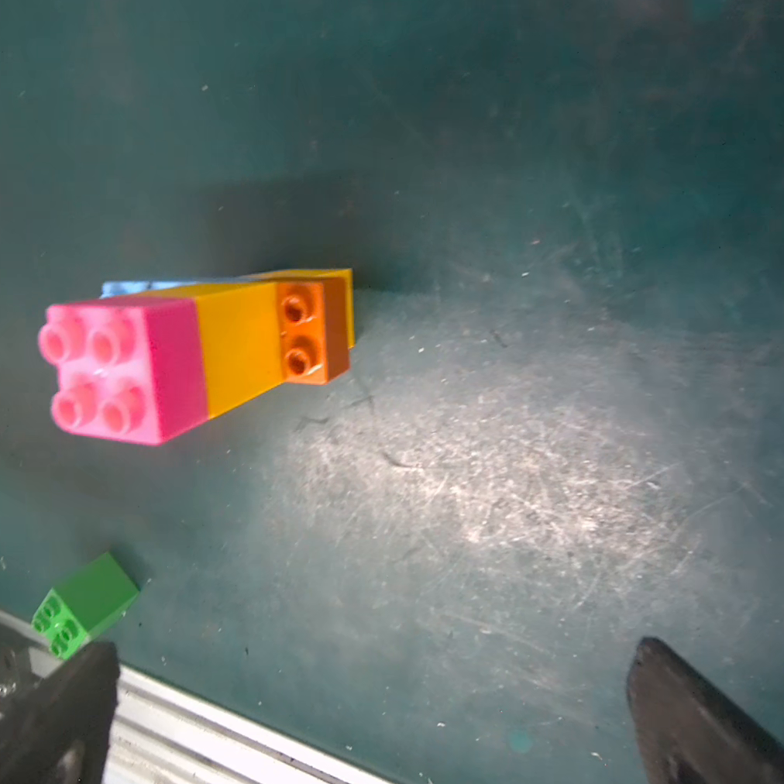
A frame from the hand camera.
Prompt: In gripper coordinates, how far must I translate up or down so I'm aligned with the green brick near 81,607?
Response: 15.6 centimeters down

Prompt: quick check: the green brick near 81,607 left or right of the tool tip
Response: left

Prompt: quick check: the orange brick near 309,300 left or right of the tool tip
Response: left

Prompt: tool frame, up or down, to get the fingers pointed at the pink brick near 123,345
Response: up

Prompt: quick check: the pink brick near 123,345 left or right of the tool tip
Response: left

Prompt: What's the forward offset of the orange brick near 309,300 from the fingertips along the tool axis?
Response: 10.3 centimeters

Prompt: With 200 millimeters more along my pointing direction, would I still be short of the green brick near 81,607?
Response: no

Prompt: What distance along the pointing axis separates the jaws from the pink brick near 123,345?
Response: 5.2 centimeters

